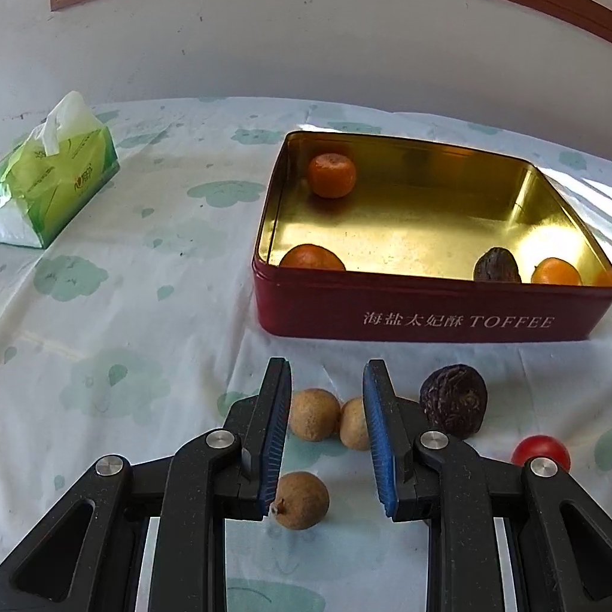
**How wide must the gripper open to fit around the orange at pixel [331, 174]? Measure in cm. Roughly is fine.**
Roughly 4 cm.

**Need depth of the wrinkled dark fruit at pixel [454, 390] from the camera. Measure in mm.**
The wrinkled dark fruit at pixel [454, 390] sits about 157 mm away.

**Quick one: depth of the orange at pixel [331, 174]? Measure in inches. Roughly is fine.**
The depth is 12 in.

